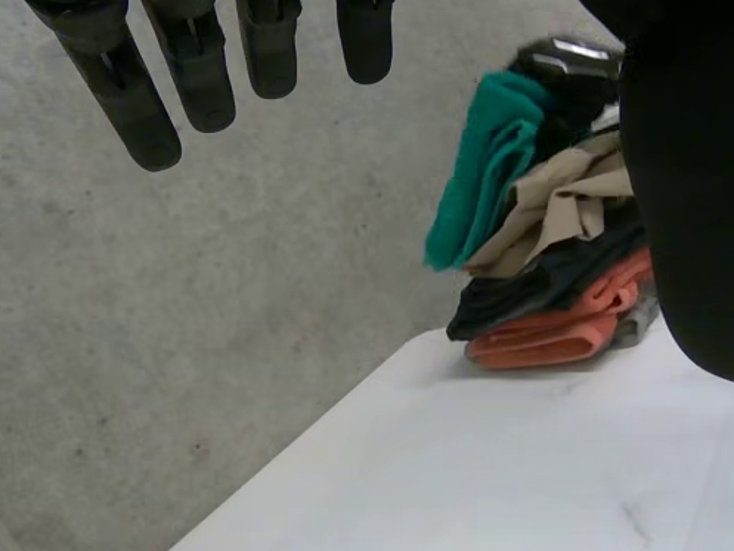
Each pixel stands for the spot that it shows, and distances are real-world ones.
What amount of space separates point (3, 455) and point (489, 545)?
47.8cm

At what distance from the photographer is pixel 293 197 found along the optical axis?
2.918 feet

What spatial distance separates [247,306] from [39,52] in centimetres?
38.3

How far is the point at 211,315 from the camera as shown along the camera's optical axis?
2.491ft

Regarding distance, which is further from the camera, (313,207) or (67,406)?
(313,207)

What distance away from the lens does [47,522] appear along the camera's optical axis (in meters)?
0.587

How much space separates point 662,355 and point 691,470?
18.4cm

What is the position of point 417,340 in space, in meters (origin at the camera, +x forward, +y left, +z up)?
(0.975, -0.085, -0.110)

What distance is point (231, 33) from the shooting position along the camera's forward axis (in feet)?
2.847

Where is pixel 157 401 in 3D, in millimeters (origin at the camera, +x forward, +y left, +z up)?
(687, 248, -149)

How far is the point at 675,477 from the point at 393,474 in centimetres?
27.1

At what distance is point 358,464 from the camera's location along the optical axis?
63.8 centimetres

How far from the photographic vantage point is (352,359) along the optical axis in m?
0.907

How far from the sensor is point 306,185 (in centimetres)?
91.3

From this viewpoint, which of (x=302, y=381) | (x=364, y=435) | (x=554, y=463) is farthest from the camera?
(x=302, y=381)

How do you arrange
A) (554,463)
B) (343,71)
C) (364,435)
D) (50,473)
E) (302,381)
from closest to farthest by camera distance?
(554,463) < (50,473) < (364,435) < (302,381) < (343,71)

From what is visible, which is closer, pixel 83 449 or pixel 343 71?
pixel 83 449

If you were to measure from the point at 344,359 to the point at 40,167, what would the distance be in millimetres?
479

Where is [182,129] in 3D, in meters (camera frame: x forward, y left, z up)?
(0.784, 0.245, 0.194)

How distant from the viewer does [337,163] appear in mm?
968

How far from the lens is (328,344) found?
2.888 feet

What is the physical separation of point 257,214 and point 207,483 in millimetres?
370

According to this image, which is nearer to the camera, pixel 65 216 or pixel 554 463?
pixel 554 463
